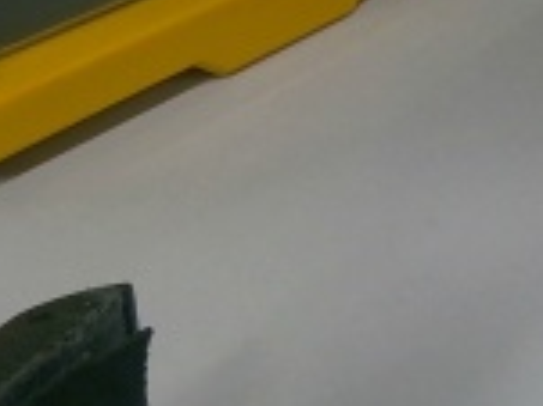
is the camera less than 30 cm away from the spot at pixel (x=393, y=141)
yes
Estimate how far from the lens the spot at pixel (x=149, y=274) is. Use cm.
19.1 cm
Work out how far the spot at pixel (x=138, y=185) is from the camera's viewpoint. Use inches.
8.4 in
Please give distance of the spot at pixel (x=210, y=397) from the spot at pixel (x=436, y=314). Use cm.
5.1 cm
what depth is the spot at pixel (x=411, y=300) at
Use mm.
175 mm
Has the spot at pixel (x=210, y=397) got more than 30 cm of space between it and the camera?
no
